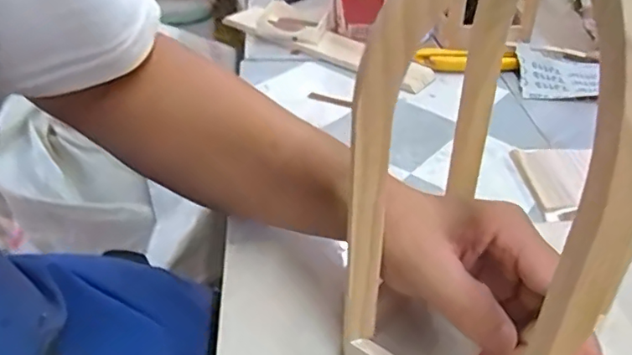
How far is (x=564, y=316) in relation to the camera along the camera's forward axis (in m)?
0.20

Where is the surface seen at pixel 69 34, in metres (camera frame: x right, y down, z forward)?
(-0.134, -0.081, 0.343)

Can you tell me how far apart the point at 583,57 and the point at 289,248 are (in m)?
0.51

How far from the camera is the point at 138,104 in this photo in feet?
1.31

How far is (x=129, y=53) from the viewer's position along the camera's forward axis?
0.39 metres

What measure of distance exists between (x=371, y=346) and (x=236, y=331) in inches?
3.53

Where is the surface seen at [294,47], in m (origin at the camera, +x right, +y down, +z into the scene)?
(-0.021, -0.153, 0.662)

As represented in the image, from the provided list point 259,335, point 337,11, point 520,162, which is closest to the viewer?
point 259,335

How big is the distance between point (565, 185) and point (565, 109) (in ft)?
0.52

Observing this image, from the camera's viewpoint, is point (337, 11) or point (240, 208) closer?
point (240, 208)

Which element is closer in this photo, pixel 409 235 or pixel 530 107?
pixel 409 235

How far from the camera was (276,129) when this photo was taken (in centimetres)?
36.6

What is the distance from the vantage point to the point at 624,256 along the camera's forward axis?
0.591 feet

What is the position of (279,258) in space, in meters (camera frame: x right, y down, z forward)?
(-0.023, 0.057, 0.400)

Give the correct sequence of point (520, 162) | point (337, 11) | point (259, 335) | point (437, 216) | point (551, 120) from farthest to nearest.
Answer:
point (337, 11)
point (551, 120)
point (520, 162)
point (259, 335)
point (437, 216)

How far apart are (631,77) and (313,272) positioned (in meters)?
0.28

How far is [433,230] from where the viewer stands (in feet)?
0.90

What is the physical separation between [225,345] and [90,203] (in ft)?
1.95

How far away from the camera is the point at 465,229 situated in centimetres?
27.6

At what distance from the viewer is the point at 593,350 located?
23.3 centimetres

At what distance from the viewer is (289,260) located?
0.40 meters

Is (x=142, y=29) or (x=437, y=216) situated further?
(x=142, y=29)

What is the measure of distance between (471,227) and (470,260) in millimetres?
18
